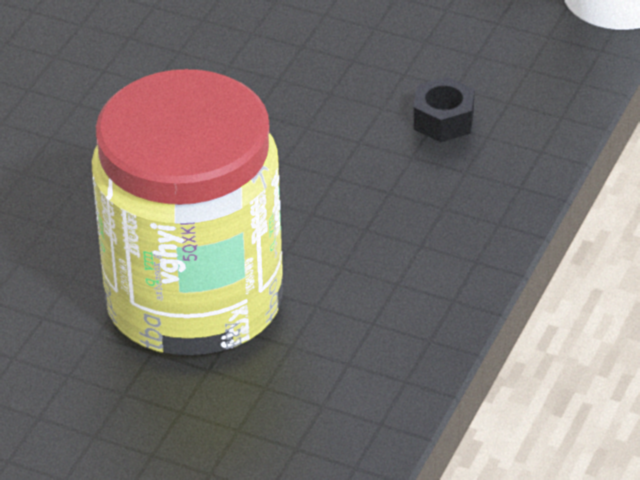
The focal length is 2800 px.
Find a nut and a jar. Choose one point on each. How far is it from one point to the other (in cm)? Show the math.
Nut: pixel (443, 119), depth ≈ 122.3 cm
Jar: pixel (188, 212), depth ≈ 108.2 cm
Difference across the image ≈ 11.3 cm
Depth difference = 122.3 - 108.2 = 14.1 cm
Straight-line distance = √(difference across the image² + depth difference²) = √(11.3² + 14.1²) = 18.1 cm
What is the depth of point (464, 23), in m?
1.293
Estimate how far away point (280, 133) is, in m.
1.239
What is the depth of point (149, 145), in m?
1.084
